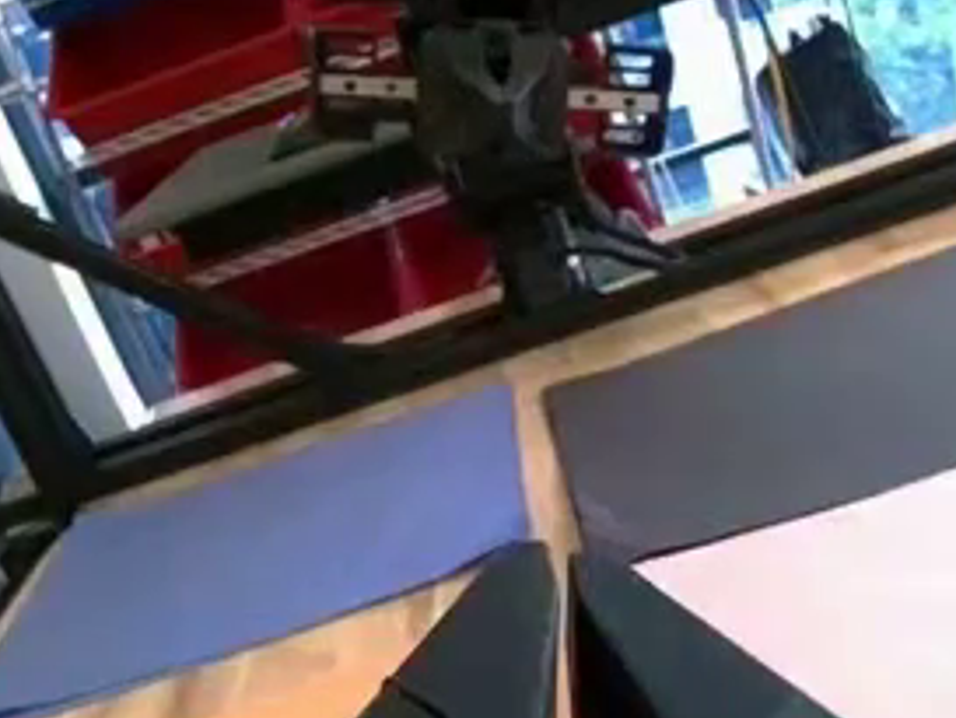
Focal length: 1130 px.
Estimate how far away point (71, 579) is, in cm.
65.7
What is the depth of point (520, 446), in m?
0.613
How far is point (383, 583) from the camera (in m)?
0.522
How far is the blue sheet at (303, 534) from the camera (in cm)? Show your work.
Actual span ≈ 29.3 cm
Endpoints: (8, 635), (519, 462)
Apparent span = √((519 − 8)² + (635 − 462)²) = 539 px
Depth = focal length × actual span ÷ apparent span = 1130 × 29.3 ÷ 539 = 61.4 cm
